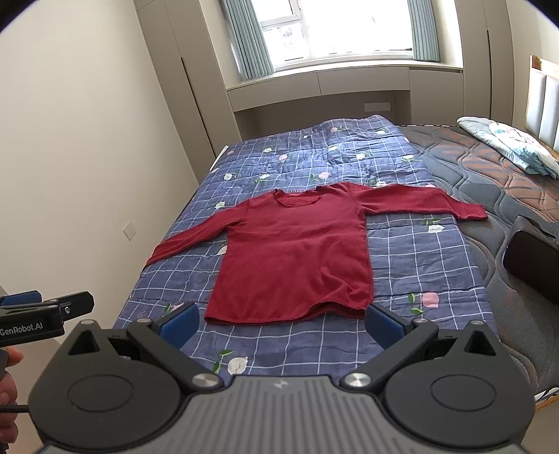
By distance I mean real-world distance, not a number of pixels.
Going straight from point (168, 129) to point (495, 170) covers 226 cm.
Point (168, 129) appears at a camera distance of 188 cm.
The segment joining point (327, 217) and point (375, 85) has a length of 143 cm.
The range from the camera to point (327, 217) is 76 cm.
